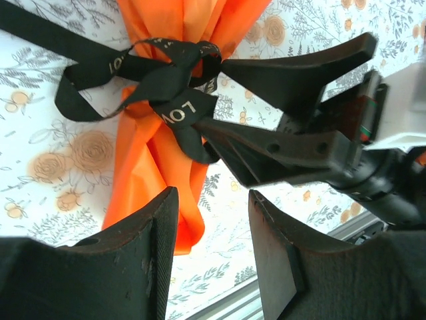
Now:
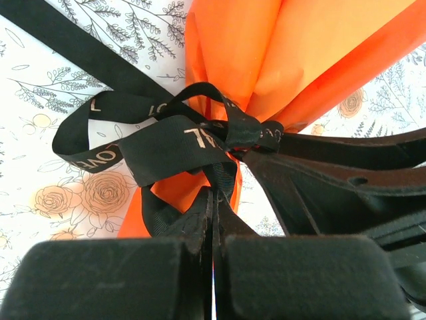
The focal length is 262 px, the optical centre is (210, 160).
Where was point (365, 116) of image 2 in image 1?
[290, 41]
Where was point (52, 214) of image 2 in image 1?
[53, 179]
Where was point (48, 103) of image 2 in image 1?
[20, 81]
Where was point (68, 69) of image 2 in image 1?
[29, 48]
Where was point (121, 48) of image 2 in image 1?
[67, 23]
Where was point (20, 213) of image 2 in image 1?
[25, 183]
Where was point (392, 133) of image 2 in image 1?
[319, 50]
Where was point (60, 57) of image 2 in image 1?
[19, 39]
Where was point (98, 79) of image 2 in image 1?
[57, 52]
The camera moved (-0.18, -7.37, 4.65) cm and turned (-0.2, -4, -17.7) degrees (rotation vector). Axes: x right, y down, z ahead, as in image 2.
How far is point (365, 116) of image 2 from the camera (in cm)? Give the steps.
Same point in image 1: (290, 41)
Lens distortion: small
Without the rotation = (290, 41) rotated by (0.2, 4, 17.7) degrees = (344, 70)
Parallax in y = 70 - 116 = -46 px
Pixels from centre = 70 - 160 = -90 px
Depth = (focal length * move down - pixels from centre * move ahead) / parallax = (262 * (-7.37) - (-90) * 4.65) / (-46) = (-1930.94 - (-418.5)) / (-46) = -1512.44 / (-46) = 32.9 cm
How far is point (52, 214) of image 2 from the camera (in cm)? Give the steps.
Same point in image 1: (53, 179)
Lens distortion: small
Without the rotation = (53, 179) rotated by (0.2, 4, 17.7) degrees = (78, 133)
Parallax in y = 133 - 214 = -81 px
Pixels from centre = 133 - 160 = -27 px
Depth = (focal length * move down - pixels from centre * move ahead) / parallax = (262 * (-7.37) - (-27) * 4.65) / (-81) = (-1930.94 - (-125.55)) / (-81) = -1805.39 / (-81) = 22.3 cm
